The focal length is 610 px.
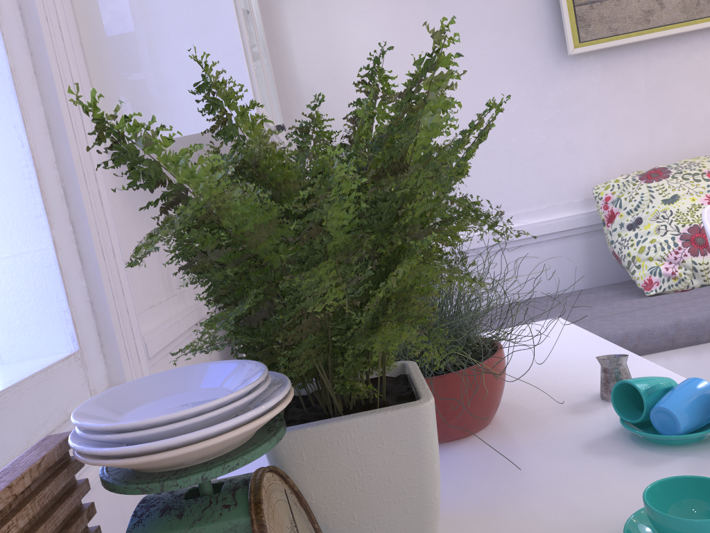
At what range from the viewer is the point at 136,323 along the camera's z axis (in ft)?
4.79

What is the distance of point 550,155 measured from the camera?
2495mm

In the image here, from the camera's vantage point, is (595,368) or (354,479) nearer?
(354,479)

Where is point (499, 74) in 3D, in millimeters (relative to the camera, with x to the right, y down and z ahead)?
(579, -768, 2462)

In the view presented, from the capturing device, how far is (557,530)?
619 mm

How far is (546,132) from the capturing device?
249cm

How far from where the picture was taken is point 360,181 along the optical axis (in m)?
0.43

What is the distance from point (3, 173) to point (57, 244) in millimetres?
169

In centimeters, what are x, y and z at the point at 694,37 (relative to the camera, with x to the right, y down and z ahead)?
(136, -92, 247)

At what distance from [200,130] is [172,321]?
1.78 ft

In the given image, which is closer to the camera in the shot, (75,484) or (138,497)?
(75,484)

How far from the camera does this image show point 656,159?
2.51 meters

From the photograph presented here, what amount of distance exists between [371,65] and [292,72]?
32 cm

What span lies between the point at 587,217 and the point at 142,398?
2312mm

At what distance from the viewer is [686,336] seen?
1.78m

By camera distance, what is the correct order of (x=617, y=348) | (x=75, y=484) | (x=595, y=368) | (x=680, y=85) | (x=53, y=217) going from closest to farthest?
(x=75, y=484), (x=595, y=368), (x=617, y=348), (x=53, y=217), (x=680, y=85)

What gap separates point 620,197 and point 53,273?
1945 mm

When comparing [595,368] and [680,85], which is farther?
[680,85]

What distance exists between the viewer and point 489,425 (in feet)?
3.02

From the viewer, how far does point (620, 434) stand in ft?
2.64

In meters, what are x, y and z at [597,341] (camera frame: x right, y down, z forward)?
(0.49, 0.15, 1.24)

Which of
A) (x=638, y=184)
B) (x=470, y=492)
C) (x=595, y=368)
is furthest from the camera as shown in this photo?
(x=638, y=184)

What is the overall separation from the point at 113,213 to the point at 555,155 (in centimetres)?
177
